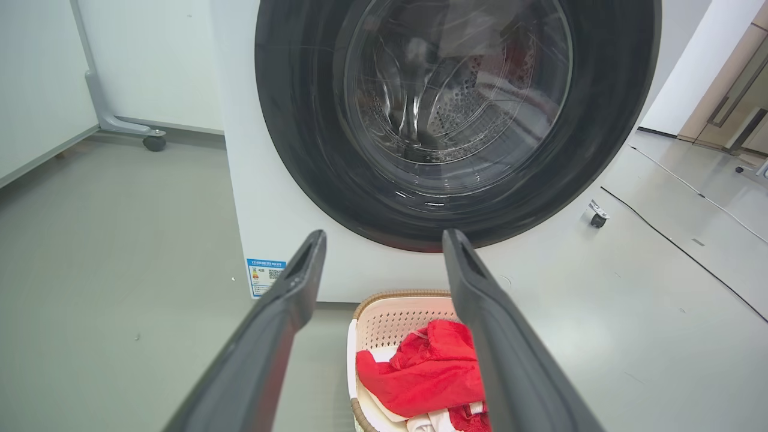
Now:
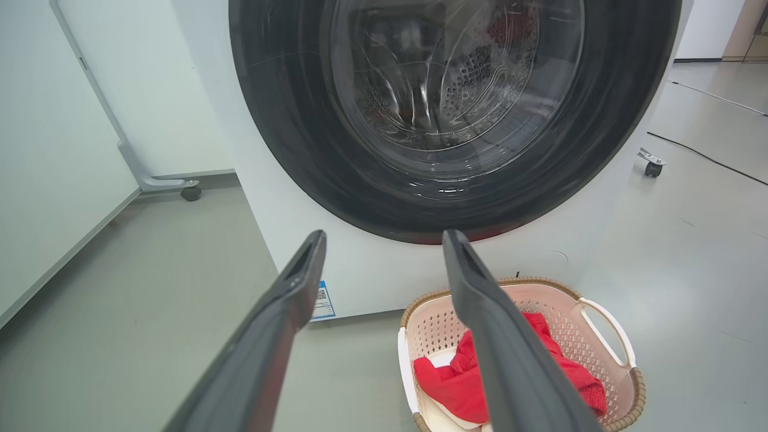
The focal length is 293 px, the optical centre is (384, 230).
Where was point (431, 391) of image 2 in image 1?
[368, 383]
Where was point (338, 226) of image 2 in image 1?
[316, 215]
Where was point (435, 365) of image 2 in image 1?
[376, 359]
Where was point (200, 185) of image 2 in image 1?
[166, 136]
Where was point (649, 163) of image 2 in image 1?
[596, 215]
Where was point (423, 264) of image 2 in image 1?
[384, 265]
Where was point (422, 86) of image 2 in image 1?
[416, 99]
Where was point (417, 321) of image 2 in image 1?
[368, 316]
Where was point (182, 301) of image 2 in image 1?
[126, 255]
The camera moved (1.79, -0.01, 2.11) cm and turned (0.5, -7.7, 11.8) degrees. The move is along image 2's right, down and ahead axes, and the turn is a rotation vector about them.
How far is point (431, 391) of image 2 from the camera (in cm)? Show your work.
Match in image 1: (368, 383)
Lens distortion: small
With the camera's turn undone = (368, 383) rotated by (-0.5, 7.7, -11.8) degrees = (440, 384)
Parallax in x = 440 − 431 = 9 px, too small to triangulate
Estimated depth ≈ 45.5 cm
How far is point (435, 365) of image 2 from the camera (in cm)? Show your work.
Match in image 1: (376, 359)
Lens distortion: small
With the camera's turn undone = (376, 359) rotated by (-0.5, 7.7, -11.8) degrees = (443, 358)
Parallax in x = 443 − 435 = 8 px, too small to triangulate
Estimated depth ≈ 51.0 cm
